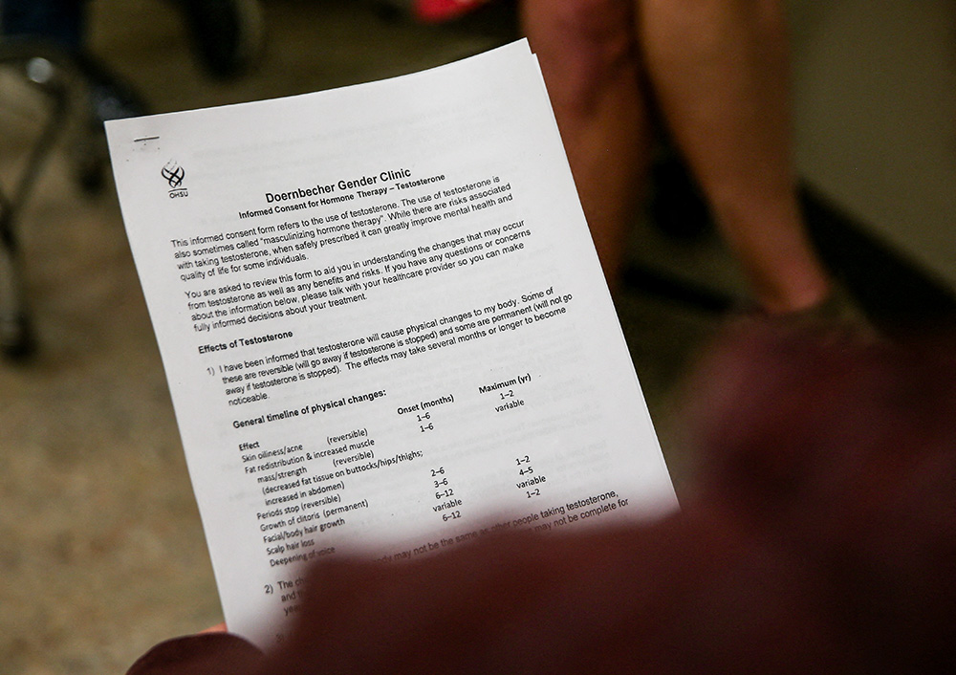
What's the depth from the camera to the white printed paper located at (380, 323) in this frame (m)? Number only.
0.523
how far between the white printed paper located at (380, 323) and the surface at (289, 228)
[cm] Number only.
6.7
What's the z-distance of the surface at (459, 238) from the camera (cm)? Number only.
54.0
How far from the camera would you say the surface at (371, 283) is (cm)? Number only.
53.0
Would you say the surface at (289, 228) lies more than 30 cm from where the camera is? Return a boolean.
true
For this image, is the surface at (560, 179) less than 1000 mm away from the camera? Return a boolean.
true
